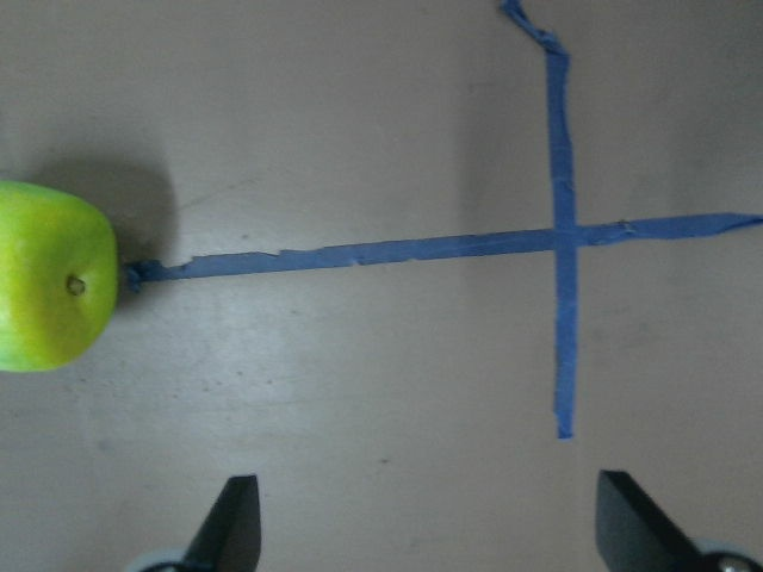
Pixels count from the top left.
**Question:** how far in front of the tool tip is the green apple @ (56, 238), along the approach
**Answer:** 6.4 cm

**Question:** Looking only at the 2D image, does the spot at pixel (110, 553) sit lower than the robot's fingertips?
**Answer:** yes

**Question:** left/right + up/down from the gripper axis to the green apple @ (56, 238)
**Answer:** left by 14.2 cm and up by 7.2 cm

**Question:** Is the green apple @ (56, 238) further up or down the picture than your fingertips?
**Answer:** up

